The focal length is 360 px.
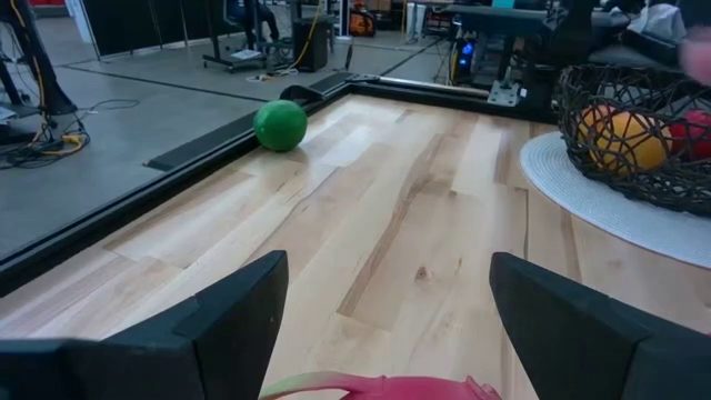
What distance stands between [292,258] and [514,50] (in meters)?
0.559

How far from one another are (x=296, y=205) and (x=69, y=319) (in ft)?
0.697

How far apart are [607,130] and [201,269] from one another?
467 millimetres

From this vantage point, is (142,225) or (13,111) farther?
(13,111)

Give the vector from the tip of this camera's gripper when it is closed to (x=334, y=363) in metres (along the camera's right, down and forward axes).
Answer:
(-0.026, 0.091, 0.137)

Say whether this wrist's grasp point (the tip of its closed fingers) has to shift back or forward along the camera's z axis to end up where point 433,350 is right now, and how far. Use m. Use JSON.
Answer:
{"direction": "forward", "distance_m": 0.146}

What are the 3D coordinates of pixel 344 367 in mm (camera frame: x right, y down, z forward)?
(-9, 111, 244)

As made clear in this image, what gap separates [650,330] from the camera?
2.40 inches

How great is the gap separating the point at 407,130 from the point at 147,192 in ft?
1.239

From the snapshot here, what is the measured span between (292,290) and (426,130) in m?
0.379

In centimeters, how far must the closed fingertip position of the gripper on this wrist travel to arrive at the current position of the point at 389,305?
18.9

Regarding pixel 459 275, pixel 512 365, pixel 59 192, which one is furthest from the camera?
pixel 59 192

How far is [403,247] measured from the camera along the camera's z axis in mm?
343

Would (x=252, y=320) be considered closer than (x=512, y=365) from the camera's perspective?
Yes

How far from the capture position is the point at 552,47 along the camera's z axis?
57.2cm

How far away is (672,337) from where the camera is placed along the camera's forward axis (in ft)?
0.193

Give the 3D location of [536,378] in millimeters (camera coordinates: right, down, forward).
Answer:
(42, 42, 85)

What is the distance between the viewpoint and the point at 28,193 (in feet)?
5.771

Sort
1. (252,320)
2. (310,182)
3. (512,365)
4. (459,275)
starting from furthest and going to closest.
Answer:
(310,182), (459,275), (512,365), (252,320)

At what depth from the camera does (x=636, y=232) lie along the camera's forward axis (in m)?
0.372

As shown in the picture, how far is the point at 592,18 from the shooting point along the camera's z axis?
59.1 cm

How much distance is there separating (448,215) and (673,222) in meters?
0.246

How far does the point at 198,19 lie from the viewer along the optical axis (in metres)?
3.911

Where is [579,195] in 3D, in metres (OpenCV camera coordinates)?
(0.266, -0.010, 0.430)

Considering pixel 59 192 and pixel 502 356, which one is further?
pixel 59 192

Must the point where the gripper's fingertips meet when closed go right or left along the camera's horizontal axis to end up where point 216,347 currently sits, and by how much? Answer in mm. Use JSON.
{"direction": "left", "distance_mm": 35}

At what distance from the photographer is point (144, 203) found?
1.211 ft
